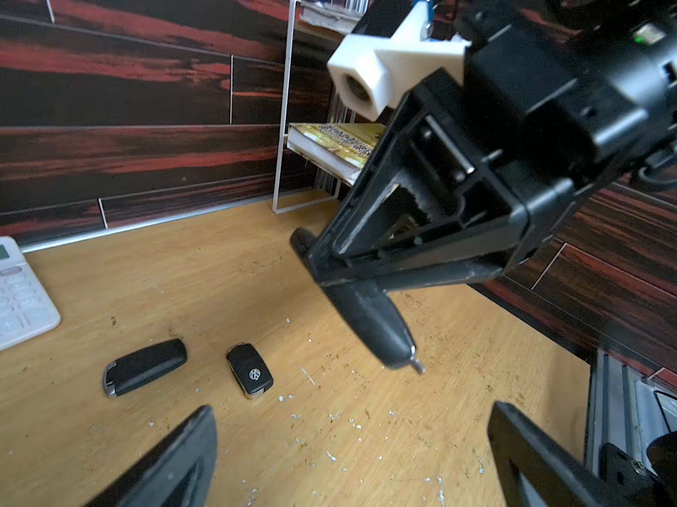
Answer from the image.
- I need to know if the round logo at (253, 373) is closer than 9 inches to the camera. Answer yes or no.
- no
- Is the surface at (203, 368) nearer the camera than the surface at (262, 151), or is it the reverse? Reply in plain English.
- Should be the surface at (203, 368).
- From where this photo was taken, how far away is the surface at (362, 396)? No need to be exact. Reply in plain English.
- Somewhere near 14 inches.
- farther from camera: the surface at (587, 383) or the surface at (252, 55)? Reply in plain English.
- The surface at (252, 55) lies farther out.
